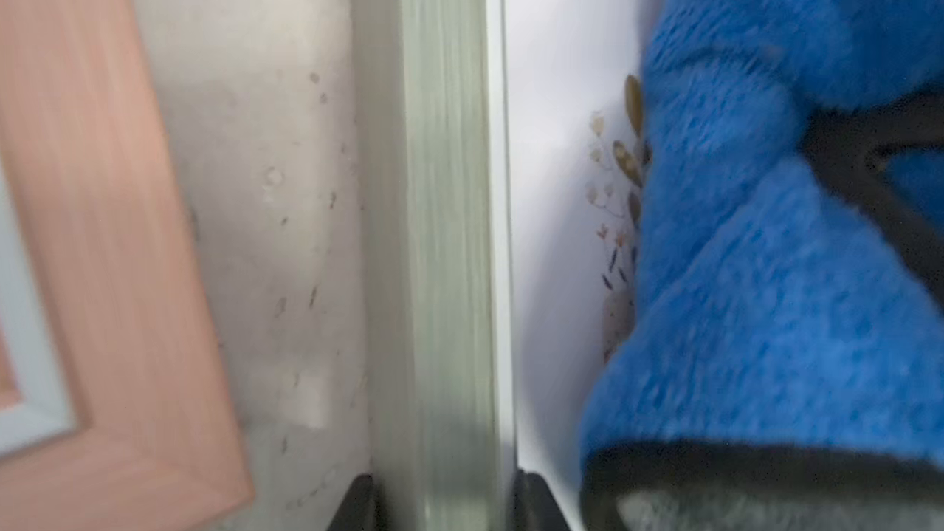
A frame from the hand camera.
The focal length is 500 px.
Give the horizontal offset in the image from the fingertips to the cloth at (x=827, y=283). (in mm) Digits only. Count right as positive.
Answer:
63
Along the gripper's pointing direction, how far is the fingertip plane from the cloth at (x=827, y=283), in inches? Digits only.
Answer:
0.3
